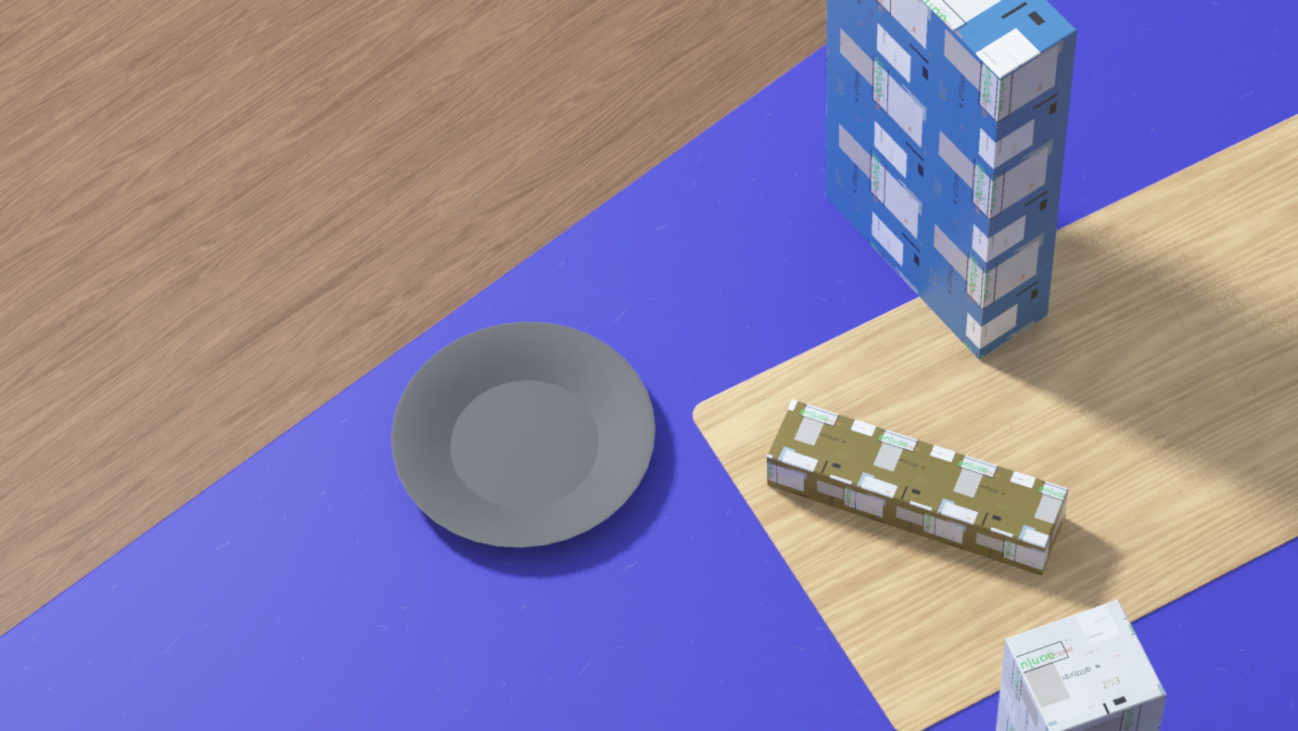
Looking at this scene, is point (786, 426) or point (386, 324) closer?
point (786, 426)

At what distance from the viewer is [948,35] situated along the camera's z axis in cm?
211.8

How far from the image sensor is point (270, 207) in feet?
11.342

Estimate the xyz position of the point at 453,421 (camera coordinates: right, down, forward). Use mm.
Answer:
(-132, 38, 2341)

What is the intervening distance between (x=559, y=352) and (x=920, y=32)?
1.207 ft

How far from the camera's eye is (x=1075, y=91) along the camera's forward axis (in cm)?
247.6

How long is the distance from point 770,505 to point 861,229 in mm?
226

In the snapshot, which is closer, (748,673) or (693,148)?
(748,673)

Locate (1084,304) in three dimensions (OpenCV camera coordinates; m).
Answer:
(0.299, -0.042, 2.376)

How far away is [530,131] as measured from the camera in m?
3.495

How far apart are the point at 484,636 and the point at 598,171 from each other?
49.83 inches

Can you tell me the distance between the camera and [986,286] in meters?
2.279

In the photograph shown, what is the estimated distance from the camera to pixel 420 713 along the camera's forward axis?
2.228 m

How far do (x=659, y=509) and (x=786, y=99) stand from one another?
0.350 metres

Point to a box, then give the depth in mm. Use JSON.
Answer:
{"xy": [917, 487], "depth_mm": 2259}

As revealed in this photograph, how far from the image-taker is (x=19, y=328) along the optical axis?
3390 millimetres

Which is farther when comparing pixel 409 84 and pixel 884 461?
pixel 409 84

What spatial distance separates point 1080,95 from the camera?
8.119 feet
